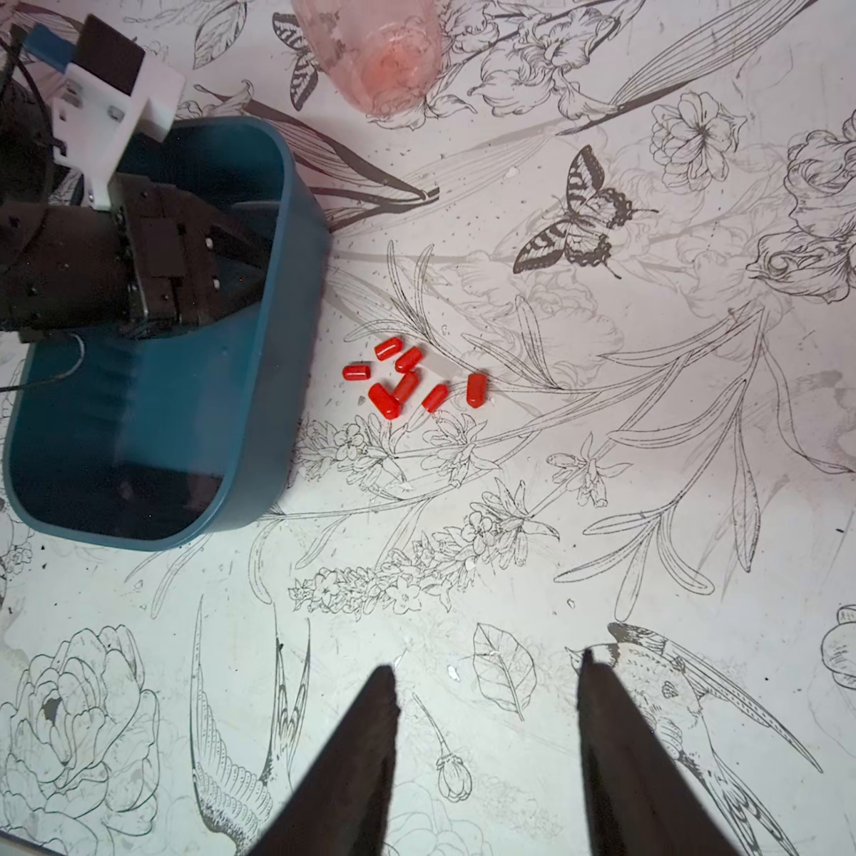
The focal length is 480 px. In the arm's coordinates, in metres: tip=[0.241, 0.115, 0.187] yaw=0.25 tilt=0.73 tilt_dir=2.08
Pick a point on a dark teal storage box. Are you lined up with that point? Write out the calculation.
Dark teal storage box: pixel (147, 456)
Spot straight below the gripper: (564, 599)
Error right in the image ≈ -0.293 m
Error up in the image ≈ 0.081 m
Image right, in the arm's axes = (cos(yaw), sin(yaw)) = (cos(0.25), sin(0.25)) = (0.969, 0.247)
Image up, in the arm's axes = (-sin(yaw), cos(yaw)) = (-0.247, 0.969)
Move = error right × image right + error up × image up = -0.293 × (0.969, 0.247) + 0.081 × (-0.247, 0.969) = (-0.304, 0.006) m
Goal = tip + move = (0.241, 0.115) + (-0.304, 0.006) = (-0.063, 0.121) m
Distance to move = √((-0.304)² + 0.006²) = 0.304 m
Lined up (within 0.02 m)? 0.304 ≥ 0.02, so no
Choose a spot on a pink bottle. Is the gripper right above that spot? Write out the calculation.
Pink bottle: pixel (380, 84)
Spot straight below the gripper: (564, 599)
Error right in the image ≈ -0.120 m
Error up in the image ≈ 0.322 m
Image right, in the arm's axes = (cos(yaw), sin(yaw)) = (cos(0.25), sin(0.25)) = (0.969, 0.247)
Image up, in the arm's axes = (-sin(yaw), cos(yaw)) = (-0.247, 0.969)
Move = error right × image right + error up × image up = -0.120 × (0.969, 0.247) + 0.322 × (-0.247, 0.969) = (-0.196, 0.282) m
Goal = tip + move = (0.241, 0.115) + (-0.196, 0.282) = (0.045, 0.397) m
Distance to move = √((-0.196)² + 0.282²) = 0.343 m
Lined up (within 0.02 m)? 0.343 ≥ 0.02, so no
